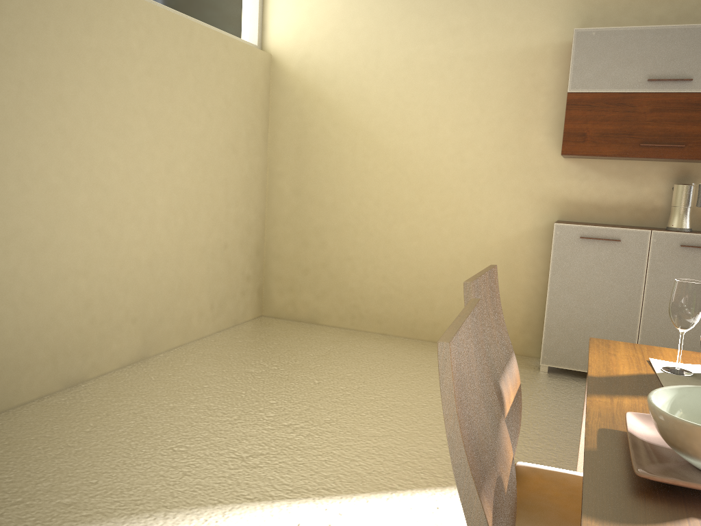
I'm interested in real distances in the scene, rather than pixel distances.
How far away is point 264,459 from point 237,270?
2395 mm

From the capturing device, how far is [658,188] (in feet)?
13.3

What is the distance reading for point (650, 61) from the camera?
368 centimetres

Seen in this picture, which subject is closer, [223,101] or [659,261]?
[659,261]

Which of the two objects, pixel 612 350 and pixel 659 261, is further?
pixel 659 261

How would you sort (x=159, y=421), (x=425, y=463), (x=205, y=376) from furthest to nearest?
(x=205, y=376) > (x=159, y=421) > (x=425, y=463)

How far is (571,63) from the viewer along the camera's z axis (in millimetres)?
3848

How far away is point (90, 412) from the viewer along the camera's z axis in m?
3.04

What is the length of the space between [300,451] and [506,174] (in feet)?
8.57

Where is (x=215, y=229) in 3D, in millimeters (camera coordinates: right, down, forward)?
(-1000, -247, 4513)

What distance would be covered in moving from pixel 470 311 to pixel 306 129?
412cm

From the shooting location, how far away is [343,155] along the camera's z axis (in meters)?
4.85

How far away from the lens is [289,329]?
4908 mm

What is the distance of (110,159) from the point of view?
347cm

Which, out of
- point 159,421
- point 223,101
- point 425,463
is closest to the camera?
point 425,463

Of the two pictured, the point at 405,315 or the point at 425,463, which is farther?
the point at 405,315

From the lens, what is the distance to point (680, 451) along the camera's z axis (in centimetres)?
95

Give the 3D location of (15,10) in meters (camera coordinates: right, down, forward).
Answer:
(-1.56, -1.17, 2.82)

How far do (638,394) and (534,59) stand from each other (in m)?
3.42

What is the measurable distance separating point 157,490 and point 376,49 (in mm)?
3547

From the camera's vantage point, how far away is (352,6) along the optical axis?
185 inches

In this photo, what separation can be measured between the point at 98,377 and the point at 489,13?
11.7 ft

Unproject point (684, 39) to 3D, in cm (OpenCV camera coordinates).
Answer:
(198, -133, 361)
